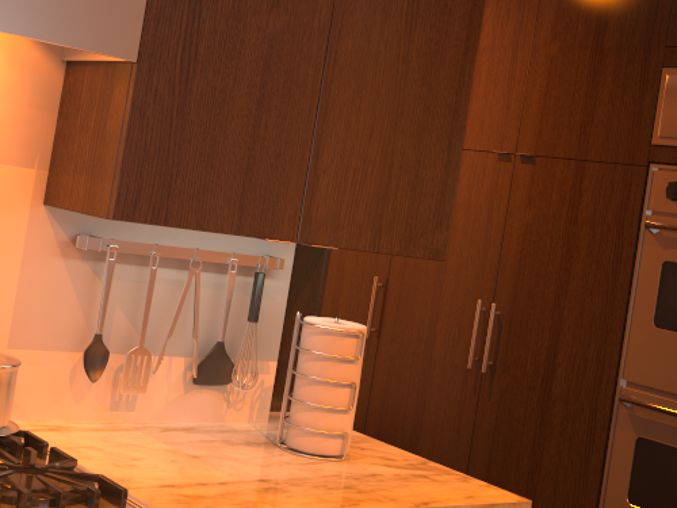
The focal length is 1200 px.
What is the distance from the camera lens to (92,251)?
8.55ft

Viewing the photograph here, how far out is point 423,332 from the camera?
4.72 metres

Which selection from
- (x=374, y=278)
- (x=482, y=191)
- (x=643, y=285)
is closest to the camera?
(x=643, y=285)

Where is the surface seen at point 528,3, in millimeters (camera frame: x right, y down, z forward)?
(712, -936, 4433)

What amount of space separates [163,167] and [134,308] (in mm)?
468

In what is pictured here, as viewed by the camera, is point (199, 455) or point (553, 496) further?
point (553, 496)

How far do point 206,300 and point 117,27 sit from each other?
2.59ft

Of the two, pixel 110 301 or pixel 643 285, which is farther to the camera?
pixel 643 285

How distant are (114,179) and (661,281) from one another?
2.17 meters

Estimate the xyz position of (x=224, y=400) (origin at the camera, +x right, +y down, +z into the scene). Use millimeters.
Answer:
(-270, 344, 2875)

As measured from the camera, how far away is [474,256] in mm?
4537

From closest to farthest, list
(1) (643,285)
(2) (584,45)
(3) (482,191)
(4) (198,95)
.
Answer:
(4) (198,95), (1) (643,285), (2) (584,45), (3) (482,191)

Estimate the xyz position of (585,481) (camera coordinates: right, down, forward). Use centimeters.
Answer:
(82, 75, 405)

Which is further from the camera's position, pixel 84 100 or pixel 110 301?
pixel 110 301

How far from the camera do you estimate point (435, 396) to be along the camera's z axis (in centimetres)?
463

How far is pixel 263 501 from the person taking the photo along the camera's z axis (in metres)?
2.22

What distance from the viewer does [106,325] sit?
2.65 meters

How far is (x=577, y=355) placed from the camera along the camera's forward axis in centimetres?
412

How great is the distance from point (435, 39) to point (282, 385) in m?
0.99

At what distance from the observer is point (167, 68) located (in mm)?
2312

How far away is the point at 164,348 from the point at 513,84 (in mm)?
2210

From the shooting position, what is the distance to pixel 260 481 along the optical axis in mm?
2371

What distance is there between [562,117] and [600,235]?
0.47m
